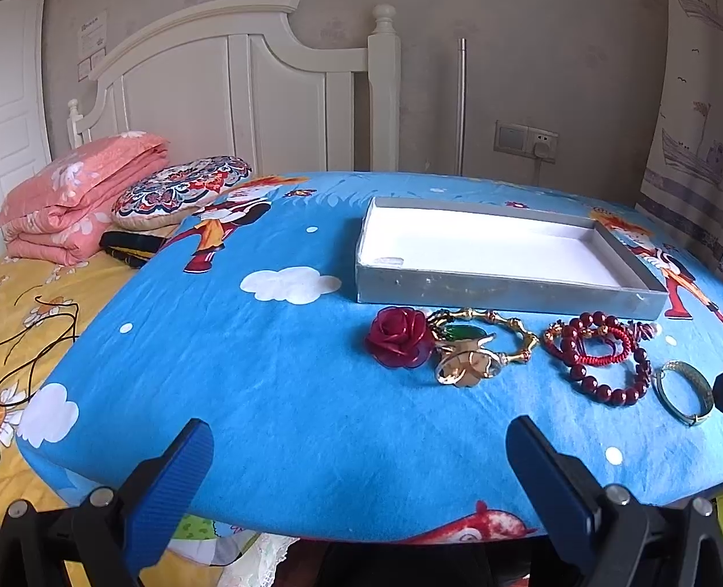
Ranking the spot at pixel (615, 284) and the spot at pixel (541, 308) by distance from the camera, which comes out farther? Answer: spot at pixel (615, 284)
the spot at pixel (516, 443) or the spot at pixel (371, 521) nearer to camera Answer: spot at pixel (516, 443)
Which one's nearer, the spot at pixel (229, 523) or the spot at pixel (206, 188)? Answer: spot at pixel (229, 523)
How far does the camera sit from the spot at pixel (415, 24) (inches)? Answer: 29.0
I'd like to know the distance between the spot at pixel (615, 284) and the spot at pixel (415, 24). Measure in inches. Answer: 33.1
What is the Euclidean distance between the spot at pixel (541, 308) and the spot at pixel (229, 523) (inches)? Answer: 10.4
